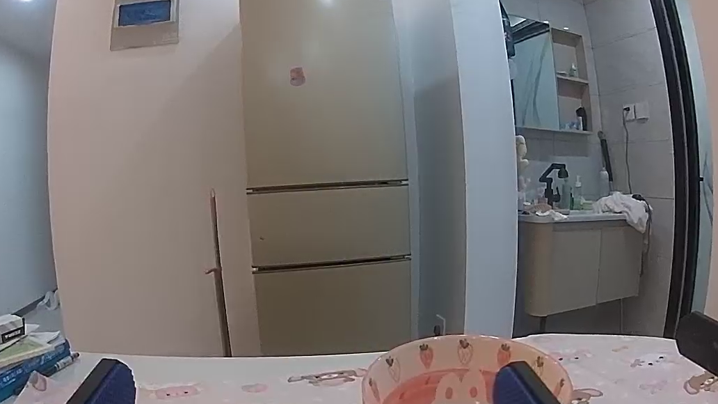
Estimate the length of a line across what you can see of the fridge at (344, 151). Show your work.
Actual span: about 50.7 cm
Edges: (246, 156), (405, 149)
Apparent span = sqrt((405 - 246)^2 + (156 - 149)^2) = 159 px
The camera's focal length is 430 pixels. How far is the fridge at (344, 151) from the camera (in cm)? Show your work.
Distance from the camera = focal length * actual span / apparent span = 430 * 50.7 / 159 = 137.1 cm
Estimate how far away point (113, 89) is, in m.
1.649
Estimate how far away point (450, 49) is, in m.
1.452
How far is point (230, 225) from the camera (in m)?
1.593
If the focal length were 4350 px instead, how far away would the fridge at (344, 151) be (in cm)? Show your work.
Distance from the camera = focal length * actual span / apparent span = 4350 * 50.7 / 159 = 1387.1 cm
